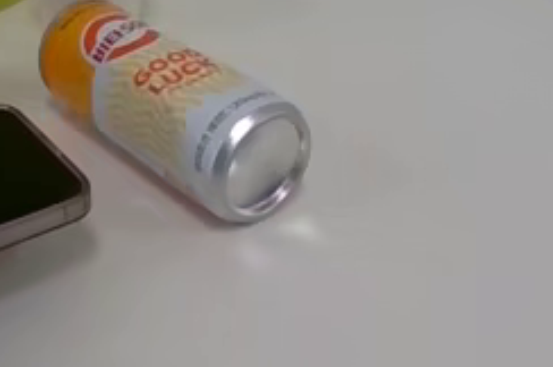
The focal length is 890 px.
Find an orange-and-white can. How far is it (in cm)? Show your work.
Position in the image: (218, 137)
Edge pixels: (138, 160), (205, 55)
Size in pixels = sqrt((205 - 138)**2 + (160 - 55)**2) = 125 px
Physical size ~ 5.1 cm
Depth = focal length * physical size / size in pixels = 890 * 5.1 / 125 = 36.3 cm
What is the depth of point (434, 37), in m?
0.486
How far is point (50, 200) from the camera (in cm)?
32.0
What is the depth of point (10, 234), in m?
0.313
